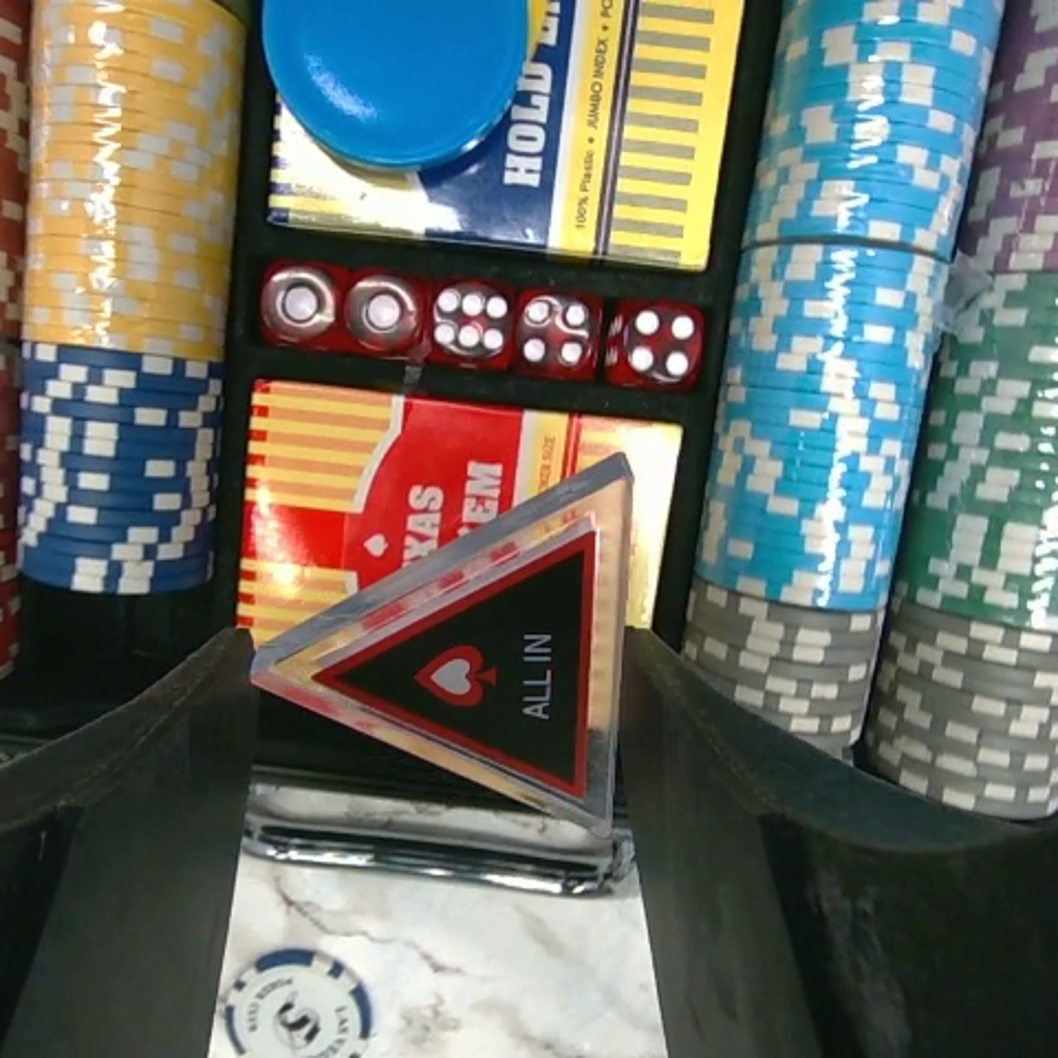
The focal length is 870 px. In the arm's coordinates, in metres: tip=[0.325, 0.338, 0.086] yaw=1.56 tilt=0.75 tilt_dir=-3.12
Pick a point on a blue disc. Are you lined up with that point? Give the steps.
Blue disc: pixel (395, 76)
Where the gripper would land if lowered vertically: (442, 648)
Gap right in the picture ≈ -0.009 m
Gap up in the picture ≈ 0.104 m
Picture right, in the arm's axes = (cos(yaw), sin(yaw)) = (cos(1.56), sin(1.56)) = (0.011, 1.000)
Picture up, in the arm's axes = (-sin(yaw), cos(yaw)) = (-1.000, 0.011)
Move = gap right × picture right + gap up × picture up = -0.009 × (0.011, 1.000) + 0.104 × (-1.000, 0.011) = (-0.104, -0.008) m
New position = tip + move = (0.325, 0.338) + (-0.104, -0.008) = (0.221, 0.330) m
Distance to move = √((-0.104)² + (-0.008)²) = 0.104 m
Lined up (within 0.02 m)? 0.104 ≥ 0.02, so no
